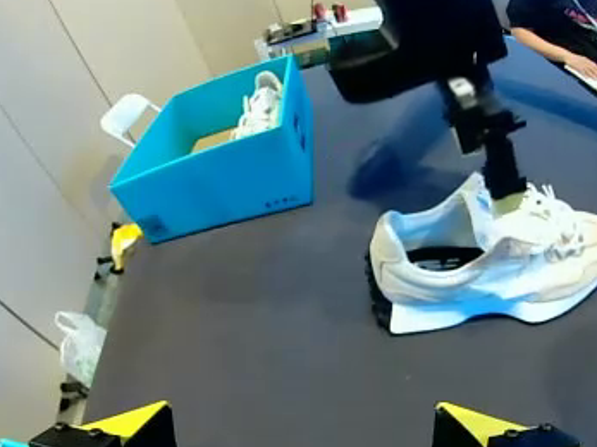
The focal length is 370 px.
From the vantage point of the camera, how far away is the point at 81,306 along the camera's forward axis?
1.668 m

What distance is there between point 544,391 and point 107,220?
238.0 centimetres

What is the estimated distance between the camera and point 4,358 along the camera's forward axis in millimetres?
1055

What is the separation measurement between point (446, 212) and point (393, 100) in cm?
46.8

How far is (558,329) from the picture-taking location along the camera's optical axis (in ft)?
0.961

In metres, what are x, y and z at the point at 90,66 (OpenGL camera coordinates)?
(-1.410, 1.127, -2.038)

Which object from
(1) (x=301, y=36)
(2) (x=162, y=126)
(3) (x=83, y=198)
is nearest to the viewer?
(2) (x=162, y=126)

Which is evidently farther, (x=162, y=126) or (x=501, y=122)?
(x=162, y=126)

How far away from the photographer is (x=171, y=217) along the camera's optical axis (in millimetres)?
575

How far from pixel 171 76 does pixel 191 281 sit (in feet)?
7.989

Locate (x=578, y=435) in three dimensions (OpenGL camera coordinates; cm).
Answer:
(25.4, -18.0, -21.1)

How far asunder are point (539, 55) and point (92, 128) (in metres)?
2.402

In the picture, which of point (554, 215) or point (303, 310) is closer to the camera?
point (554, 215)

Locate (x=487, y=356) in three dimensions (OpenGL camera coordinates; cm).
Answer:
(18.6, -12.5, -30.4)

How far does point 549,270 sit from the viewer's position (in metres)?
0.287

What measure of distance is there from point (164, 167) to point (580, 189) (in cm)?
60.8

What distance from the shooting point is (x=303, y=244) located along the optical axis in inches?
19.61

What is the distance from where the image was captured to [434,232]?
1.173 ft

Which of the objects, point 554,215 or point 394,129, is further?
point 394,129

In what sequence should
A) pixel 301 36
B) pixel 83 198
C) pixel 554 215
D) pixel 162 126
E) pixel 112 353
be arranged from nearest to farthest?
pixel 554 215
pixel 112 353
pixel 162 126
pixel 301 36
pixel 83 198

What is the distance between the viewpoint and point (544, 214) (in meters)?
0.284

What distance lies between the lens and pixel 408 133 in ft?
2.052

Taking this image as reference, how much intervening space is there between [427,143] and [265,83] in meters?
0.340
